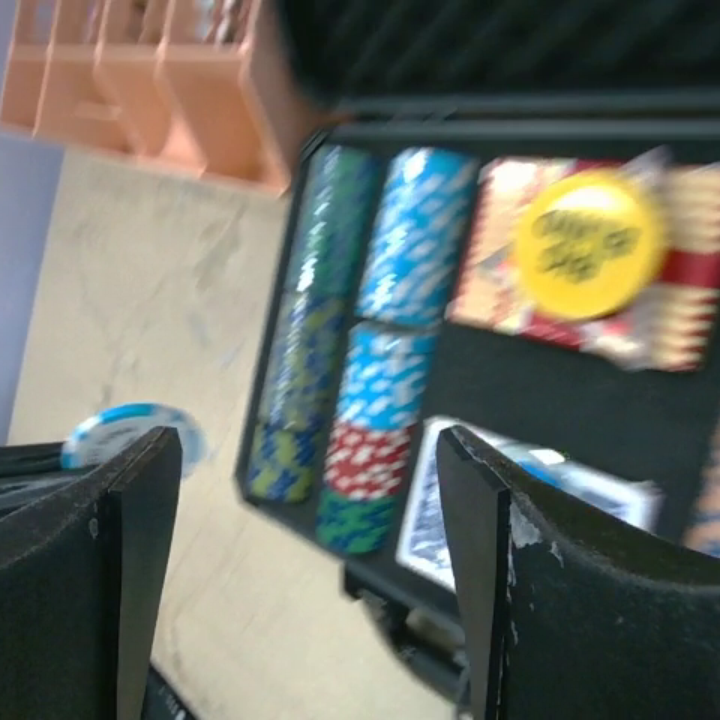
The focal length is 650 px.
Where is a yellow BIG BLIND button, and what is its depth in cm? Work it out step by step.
Location: (587, 254)
Edge pixels: (518, 269), (662, 221)
Size in pixels = sqrt((662 - 518)^2 + (269 - 221)^2) = 152 px
Actual size ≈ 4.7 cm
Depth = focal length * actual size / size in pixels = 650 * 4.7 / 152 = 20.1 cm
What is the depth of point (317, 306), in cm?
31.5
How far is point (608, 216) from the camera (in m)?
0.21
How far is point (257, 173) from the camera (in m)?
0.43
